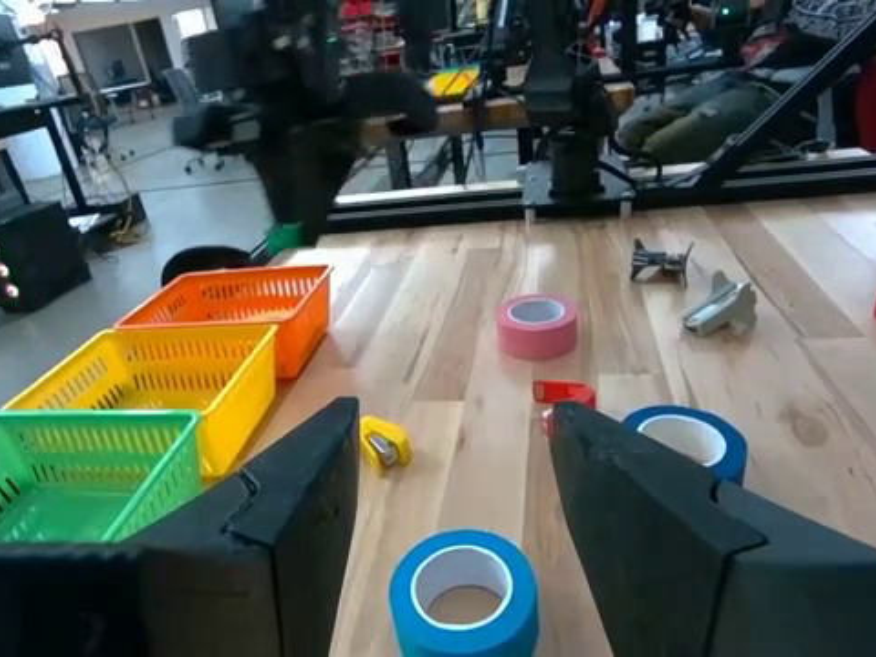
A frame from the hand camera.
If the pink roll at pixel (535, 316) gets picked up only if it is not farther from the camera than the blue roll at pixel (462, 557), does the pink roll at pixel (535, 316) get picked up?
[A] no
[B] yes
[A] no
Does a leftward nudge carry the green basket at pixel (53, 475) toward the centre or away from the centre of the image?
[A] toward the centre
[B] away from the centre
[B] away from the centre
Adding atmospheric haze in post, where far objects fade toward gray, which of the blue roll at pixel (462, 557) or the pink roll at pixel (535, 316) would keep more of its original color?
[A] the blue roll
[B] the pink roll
[A] the blue roll
